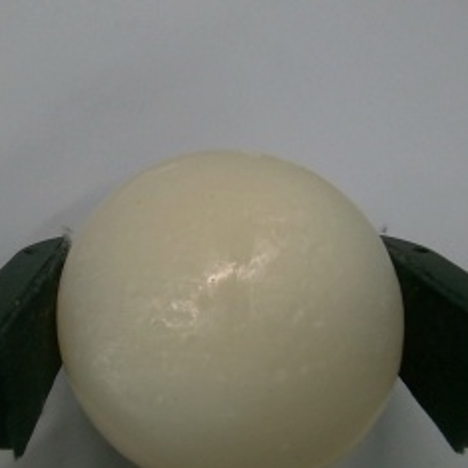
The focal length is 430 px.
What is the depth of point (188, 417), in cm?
6.7
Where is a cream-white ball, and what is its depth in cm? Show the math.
Position in the image: (232, 315)
Edges: (58, 314), (401, 314)
Size in the image = 401 − 58 = 343 px
Real size ≈ 6.1 cm
Depth = focal length × real size / size in the image = 430 × 6.1 / 343 = 7.6 cm
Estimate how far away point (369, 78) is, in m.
0.14
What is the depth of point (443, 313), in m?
0.07
